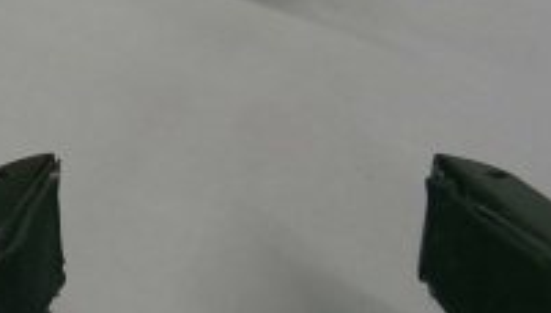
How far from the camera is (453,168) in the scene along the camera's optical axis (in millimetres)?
97

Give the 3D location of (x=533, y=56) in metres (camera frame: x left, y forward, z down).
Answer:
(-0.069, 0.174, -0.027)

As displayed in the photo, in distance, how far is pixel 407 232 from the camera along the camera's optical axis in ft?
0.48

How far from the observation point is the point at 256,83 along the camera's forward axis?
0.550 ft

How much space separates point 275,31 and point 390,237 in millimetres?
70

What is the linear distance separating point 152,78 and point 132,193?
0.04 metres

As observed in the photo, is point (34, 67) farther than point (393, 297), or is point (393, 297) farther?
point (34, 67)

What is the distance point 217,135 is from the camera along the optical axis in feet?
0.52

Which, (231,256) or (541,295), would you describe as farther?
(231,256)

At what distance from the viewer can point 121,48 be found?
0.572 ft

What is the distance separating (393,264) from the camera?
0.462 ft

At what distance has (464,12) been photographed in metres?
0.18

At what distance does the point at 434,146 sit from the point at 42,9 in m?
0.12

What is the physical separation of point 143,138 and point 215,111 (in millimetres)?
21

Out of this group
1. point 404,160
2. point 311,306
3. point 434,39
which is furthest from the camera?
point 434,39

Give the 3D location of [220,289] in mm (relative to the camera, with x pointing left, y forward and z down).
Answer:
(13, 136, 30)

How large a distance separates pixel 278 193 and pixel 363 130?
29 mm

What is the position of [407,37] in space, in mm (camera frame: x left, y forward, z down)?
(-37, 177, -34)

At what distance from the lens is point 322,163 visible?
6.09 inches

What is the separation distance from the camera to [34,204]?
0.263ft

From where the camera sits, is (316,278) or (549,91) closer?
(316,278)

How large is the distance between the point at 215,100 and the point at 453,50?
0.07m

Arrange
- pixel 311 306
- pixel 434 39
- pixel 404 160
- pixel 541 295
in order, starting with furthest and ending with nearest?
1. pixel 434 39
2. pixel 404 160
3. pixel 311 306
4. pixel 541 295
